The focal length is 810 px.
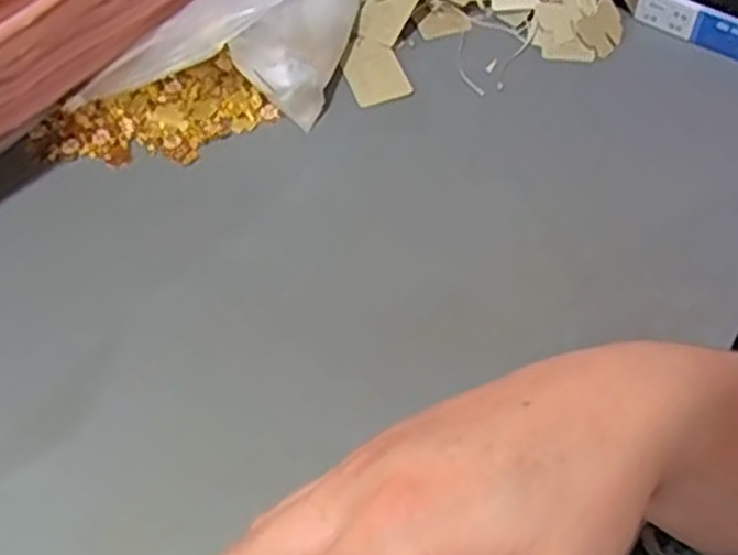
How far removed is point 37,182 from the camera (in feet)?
1.836

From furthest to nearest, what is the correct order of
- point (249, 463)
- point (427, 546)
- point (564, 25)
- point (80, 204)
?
point (564, 25) > point (80, 204) > point (249, 463) > point (427, 546)

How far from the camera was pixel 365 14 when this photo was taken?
62.6 centimetres

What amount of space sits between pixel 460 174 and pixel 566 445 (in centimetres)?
37.3

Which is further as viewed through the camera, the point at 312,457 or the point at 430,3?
the point at 430,3

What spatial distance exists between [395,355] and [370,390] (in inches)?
1.06

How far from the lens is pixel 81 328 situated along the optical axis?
1.652 ft

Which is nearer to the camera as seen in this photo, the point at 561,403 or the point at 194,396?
the point at 561,403

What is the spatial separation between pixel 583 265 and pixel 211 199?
0.243m

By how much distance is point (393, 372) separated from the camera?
0.477 metres

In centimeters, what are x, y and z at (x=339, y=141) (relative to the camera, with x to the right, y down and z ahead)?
(-1.9, -9.2, 57.0)

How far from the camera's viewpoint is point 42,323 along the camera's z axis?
50.5 cm

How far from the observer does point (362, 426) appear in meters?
0.464

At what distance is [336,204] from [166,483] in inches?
8.12

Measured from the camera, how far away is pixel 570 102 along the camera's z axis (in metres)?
0.578

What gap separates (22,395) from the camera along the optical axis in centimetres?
48.4

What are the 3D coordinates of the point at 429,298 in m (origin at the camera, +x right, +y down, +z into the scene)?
(0.038, 0.014, 0.495)

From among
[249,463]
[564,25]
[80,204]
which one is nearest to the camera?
[249,463]

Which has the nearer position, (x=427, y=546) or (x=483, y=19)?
(x=427, y=546)

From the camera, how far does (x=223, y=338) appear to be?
1.616ft

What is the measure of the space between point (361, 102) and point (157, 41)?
0.137 metres

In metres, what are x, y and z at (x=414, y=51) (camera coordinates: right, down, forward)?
(0.035, -0.166, 0.614)

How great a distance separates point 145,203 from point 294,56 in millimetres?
136
